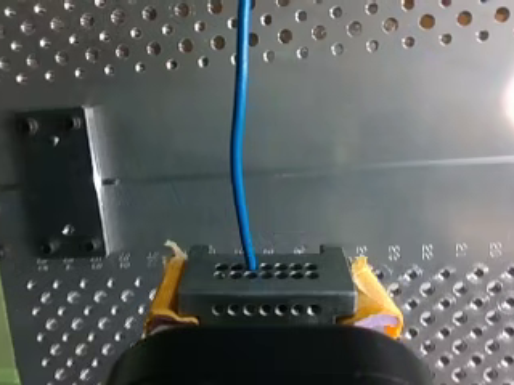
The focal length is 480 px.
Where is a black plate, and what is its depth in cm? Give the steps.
Position in the image: (63, 188)
Edge pixels: (46, 110), (67, 256)
Size in pixels = √((67 - 46)² + (256 - 110)²) = 148 px
Physical size ≈ 9.7 cm
Distance from the camera = focal length · physical size / size in pixels = 480 · 9.7 / 148 = 31.5 cm
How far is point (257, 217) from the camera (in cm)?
31.2
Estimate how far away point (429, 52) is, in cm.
27.7
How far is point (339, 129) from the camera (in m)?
0.293
